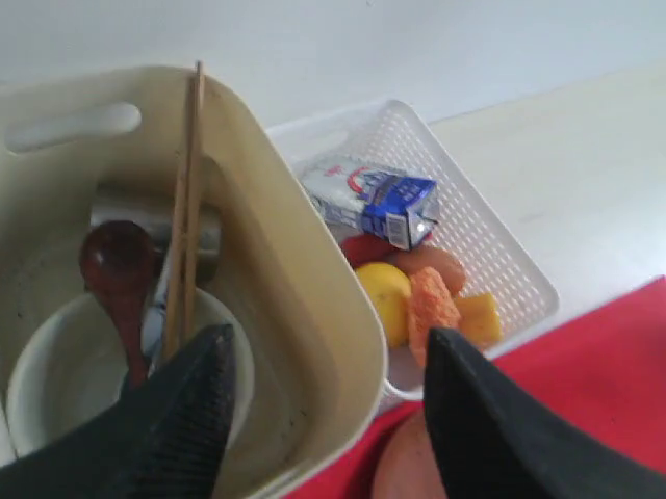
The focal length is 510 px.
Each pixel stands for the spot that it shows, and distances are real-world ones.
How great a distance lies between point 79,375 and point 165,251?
0.090m

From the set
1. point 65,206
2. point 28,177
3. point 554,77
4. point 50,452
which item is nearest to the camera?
point 50,452

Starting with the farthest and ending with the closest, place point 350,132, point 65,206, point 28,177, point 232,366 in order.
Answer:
1. point 350,132
2. point 65,206
3. point 28,177
4. point 232,366

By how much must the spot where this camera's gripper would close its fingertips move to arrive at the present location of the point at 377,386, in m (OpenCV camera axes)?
(0.019, 0.040, 0.111)

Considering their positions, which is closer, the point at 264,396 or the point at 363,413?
the point at 363,413

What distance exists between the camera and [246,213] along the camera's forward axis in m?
0.343

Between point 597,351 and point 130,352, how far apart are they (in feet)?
1.197

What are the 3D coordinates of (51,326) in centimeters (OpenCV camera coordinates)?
(-15.7, 5.7, 29.1)

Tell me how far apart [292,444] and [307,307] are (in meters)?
0.100

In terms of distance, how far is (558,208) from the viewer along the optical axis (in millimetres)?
520

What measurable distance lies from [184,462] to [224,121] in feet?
0.871

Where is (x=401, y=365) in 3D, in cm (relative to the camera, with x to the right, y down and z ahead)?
(4.9, 9.7, 35.7)

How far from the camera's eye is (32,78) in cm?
28.2

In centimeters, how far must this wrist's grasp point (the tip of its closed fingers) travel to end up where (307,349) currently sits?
21.4

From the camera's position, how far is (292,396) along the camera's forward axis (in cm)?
35.5

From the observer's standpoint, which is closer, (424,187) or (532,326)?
(532,326)

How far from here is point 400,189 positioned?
0.376m

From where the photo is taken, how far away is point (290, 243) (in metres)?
0.304

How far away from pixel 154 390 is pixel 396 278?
295 millimetres

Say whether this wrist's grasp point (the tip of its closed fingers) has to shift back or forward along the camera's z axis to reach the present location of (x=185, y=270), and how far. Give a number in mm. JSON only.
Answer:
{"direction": "forward", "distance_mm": 190}

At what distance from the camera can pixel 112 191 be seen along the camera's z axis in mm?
340

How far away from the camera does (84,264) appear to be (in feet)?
0.985

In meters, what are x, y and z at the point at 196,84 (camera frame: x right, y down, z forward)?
(-0.083, -0.087, 0.316)

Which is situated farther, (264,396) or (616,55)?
(616,55)

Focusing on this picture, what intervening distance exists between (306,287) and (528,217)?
0.294m

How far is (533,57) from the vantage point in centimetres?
53.1

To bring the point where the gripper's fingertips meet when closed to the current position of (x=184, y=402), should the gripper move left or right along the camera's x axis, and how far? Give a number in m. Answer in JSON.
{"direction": "left", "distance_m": 0.025}
